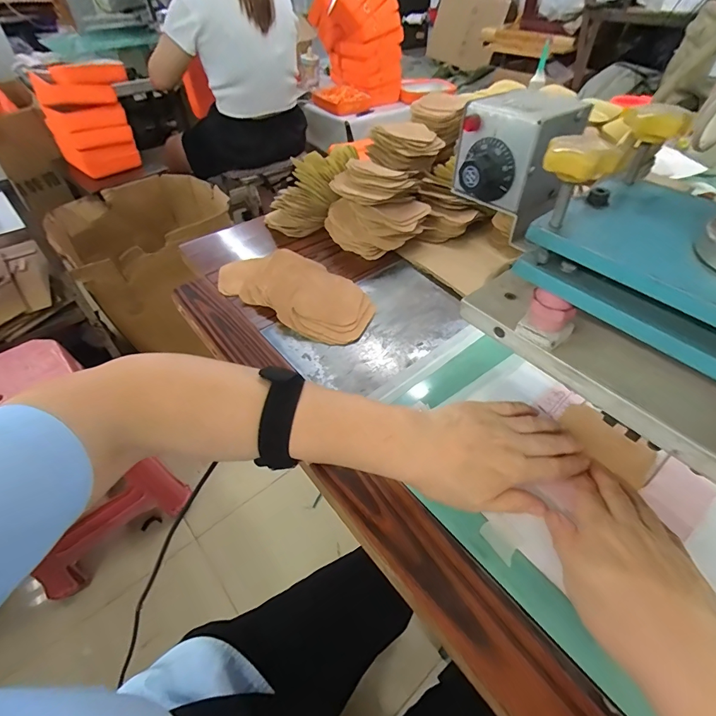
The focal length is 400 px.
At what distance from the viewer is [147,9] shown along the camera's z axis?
1573 millimetres

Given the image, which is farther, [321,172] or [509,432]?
[321,172]

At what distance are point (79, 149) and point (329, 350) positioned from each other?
49.46 inches

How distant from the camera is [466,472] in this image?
29.2 centimetres

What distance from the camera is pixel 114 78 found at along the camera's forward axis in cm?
122.6

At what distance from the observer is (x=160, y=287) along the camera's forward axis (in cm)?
106.6

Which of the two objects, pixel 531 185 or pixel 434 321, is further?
pixel 434 321

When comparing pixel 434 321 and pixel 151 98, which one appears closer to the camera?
pixel 434 321

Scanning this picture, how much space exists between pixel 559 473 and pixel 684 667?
146 mm

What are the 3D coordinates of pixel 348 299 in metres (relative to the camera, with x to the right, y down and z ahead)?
(-0.012, -0.074, 0.507)

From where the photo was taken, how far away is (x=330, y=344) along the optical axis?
18.30 inches

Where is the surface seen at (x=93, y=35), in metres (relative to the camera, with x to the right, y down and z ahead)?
(-0.920, -1.122, 1.385)

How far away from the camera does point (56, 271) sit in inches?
44.64

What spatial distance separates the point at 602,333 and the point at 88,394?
14.96 inches

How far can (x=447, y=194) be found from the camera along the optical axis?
60.6 cm

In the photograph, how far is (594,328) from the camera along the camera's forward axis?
0.320 meters

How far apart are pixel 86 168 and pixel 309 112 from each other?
909mm

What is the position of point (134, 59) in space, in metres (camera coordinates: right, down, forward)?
(-0.815, -1.086, 1.448)

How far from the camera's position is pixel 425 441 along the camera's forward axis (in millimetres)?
285

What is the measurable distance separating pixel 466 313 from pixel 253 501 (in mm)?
932

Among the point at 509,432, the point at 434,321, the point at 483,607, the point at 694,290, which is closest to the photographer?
the point at 694,290

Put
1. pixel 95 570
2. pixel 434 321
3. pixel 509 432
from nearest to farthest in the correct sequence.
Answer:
pixel 509 432
pixel 434 321
pixel 95 570

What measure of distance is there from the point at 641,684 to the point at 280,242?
0.613 meters
